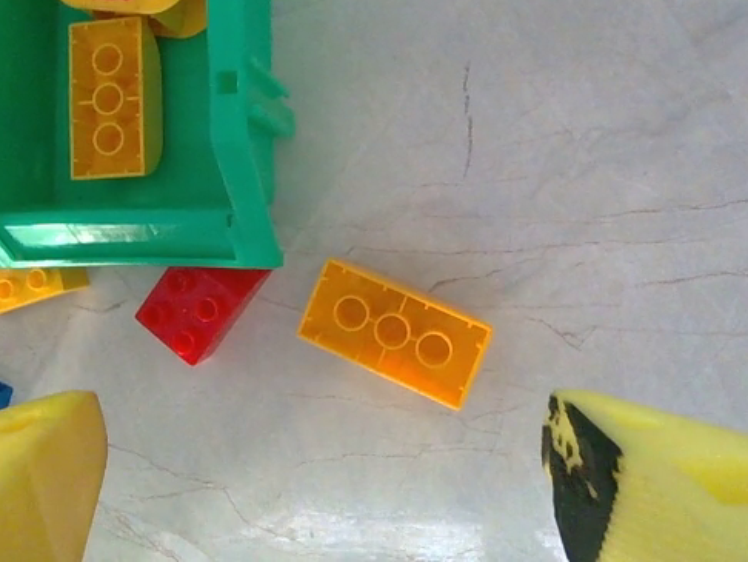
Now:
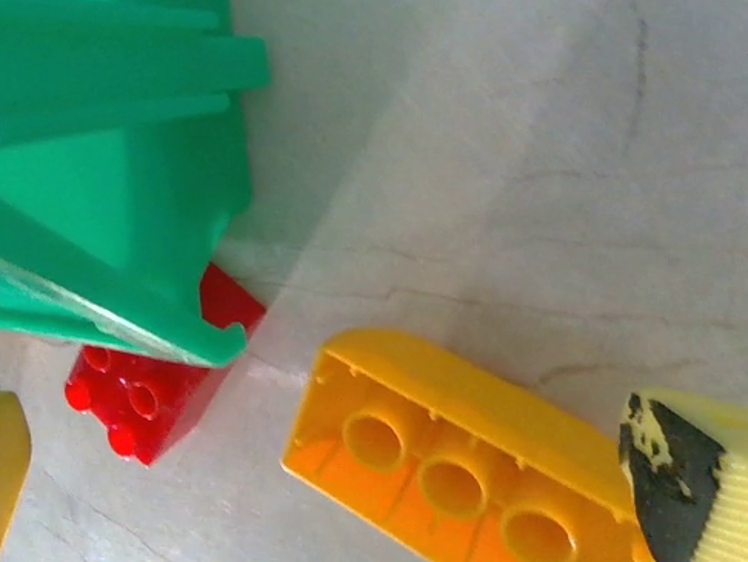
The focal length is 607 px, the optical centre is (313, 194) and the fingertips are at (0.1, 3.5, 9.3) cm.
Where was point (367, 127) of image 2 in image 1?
[343, 161]
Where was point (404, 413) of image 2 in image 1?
[368, 292]
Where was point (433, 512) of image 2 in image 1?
[382, 347]
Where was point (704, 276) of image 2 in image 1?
[499, 229]
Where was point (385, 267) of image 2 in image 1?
[348, 235]
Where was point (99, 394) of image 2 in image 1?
[170, 313]
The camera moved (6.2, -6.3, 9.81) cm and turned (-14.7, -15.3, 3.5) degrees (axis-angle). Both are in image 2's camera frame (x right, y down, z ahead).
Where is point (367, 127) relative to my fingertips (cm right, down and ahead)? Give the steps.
Match in image 1: (343, 161)
Lens distortion: small
Without the rotation = (343, 161) rotated by (14.7, 15.3, -3.5) degrees = (511, -15)
Disparity in x = 511 - 367 = 144 px
Pixels from centre = 511 - 313 = 198 px
Depth = (focal length * move right - pixels from centre * move ahead) / disparity = (607 * 6.2 - 198 * 9.81) / 144 = (3763.4 - 1942.38) / 144 = 1821.02 / 144 = 12.6 cm
Right of the camera = (x - centre x) * depth / focal length = (367 - 313) * 12.6 / 607 = 1.1 cm
Down from the camera = (y - centre y) * depth / focal length = (127 - 194) * 12.6 / 607 = -1.4 cm
From the fingertips = (right, down, depth) - fingertips = (1.1, -1.4, 12.6) - (0.1, 3.5, 9.3) = (1.0, -4.9, 3.3) cm
Between the fingers? no
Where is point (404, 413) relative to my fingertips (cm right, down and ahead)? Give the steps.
Match in image 1: (368, 292)
Lens distortion: small
Without the rotation = (368, 292) rotated by (14.7, 15.3, -3.5) degrees = (541, 127)
Disparity in y = 127 - 413 = -286 px
Pixels from centre = 127 - 194 = -67 px
Depth = (focal length * move down - pixels from centre * move ahead) / disparity = (607 * (-6.3) - (-67) * 9.81) / (-286) = (-3824.1 - (-657.27)) / (-286) = -3166.83 / (-286) = 11.1 cm
Right of the camera = (x - centre x) * depth / focal length = (404 - 313) * 11.1 / 607 = 1.7 cm
Down from the camera = (y - centre y) * depth / focal length = (413 - 194) * 11.1 / 607 = 4.0 cm
From the fingertips = (right, down, depth) - fingertips = (1.7, 4.0, 11.1) - (0.1, 3.5, 9.3) = (1.6, 0.5, 1.8) cm
Between the fingers? maybe
